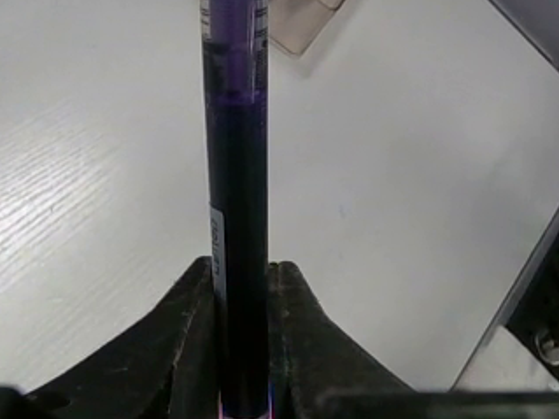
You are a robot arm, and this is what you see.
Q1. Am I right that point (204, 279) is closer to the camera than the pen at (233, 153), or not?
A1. No

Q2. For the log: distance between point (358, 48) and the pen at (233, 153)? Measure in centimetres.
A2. Around 52.2 centimetres

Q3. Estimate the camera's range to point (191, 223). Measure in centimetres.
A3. Around 44.7 centimetres

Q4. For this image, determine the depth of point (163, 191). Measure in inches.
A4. Around 17.6 inches

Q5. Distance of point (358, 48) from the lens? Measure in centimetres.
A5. Around 60.3 centimetres

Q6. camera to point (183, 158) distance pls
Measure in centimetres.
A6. Around 46.6 centimetres

